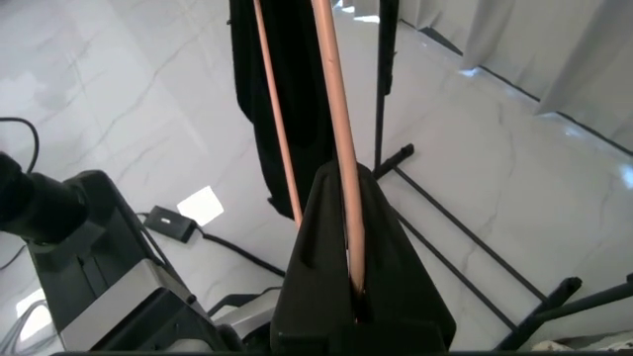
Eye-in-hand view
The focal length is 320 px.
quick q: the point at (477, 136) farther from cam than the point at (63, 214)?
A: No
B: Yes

B

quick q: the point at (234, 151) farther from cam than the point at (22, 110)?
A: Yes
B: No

B

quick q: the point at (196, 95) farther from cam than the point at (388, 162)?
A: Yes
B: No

A

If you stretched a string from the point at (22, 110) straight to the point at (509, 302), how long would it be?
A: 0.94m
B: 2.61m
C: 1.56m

B

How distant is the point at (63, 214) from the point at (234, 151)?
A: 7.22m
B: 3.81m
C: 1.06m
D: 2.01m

C

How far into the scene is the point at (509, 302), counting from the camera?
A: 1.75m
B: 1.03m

B

